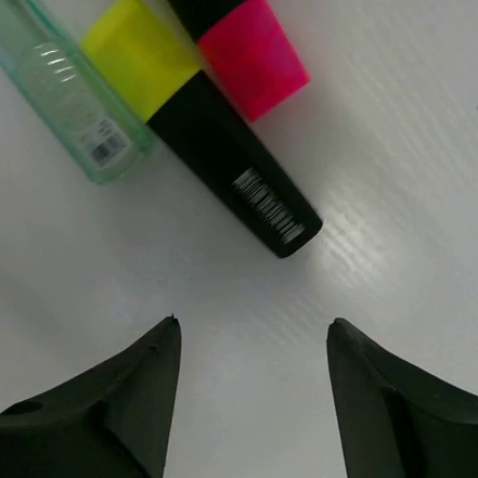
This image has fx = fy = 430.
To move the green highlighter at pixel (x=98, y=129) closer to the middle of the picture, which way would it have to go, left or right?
Right.
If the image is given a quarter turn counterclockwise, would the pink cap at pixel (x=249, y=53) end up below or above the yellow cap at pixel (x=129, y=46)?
Above.
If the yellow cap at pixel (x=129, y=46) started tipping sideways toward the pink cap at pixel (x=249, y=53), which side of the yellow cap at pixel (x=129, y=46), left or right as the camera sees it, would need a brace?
Right.
